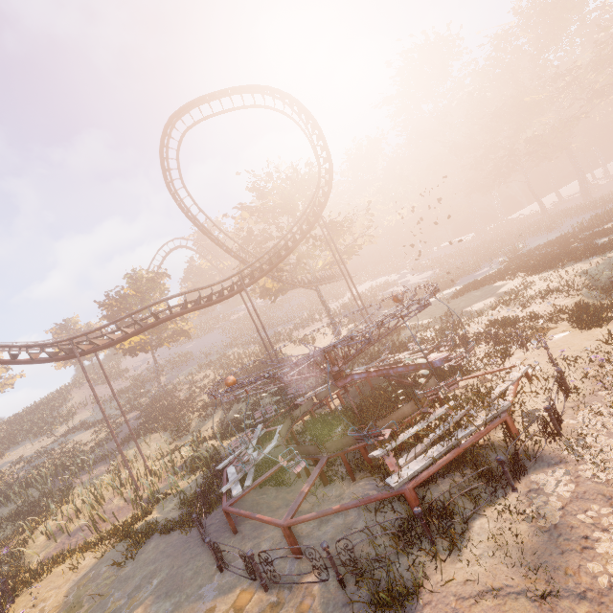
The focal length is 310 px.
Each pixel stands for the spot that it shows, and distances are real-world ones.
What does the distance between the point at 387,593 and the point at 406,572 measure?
67cm

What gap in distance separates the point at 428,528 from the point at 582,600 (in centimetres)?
226

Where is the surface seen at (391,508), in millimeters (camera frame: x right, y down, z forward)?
(2014, 4790, 7281)

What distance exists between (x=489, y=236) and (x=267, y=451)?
221ft

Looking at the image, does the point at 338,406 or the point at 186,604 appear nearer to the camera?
the point at 186,604

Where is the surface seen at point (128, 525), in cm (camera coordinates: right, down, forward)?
(-768, 946, 1325)

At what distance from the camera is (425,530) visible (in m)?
5.85

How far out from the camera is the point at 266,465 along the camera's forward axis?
13898 mm

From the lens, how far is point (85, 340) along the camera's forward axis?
64.0 ft

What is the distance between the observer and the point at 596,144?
222ft

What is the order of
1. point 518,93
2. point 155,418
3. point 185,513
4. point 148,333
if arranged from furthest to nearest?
point 518,93, point 148,333, point 155,418, point 185,513

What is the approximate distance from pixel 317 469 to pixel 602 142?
95344 mm

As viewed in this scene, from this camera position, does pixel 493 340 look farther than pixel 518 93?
No

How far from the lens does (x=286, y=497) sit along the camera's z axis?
10.9 meters

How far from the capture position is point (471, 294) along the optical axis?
25.4 m

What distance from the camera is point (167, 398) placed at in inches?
1407

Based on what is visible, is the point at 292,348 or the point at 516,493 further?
the point at 292,348

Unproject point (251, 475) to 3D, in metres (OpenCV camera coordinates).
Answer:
(-1.94, 5.96, 10.81)

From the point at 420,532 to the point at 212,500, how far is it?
9.41m

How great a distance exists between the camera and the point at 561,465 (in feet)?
20.5

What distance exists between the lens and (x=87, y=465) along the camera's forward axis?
2536 centimetres

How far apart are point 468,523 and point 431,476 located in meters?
1.59

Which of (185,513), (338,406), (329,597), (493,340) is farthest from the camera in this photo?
(338,406)
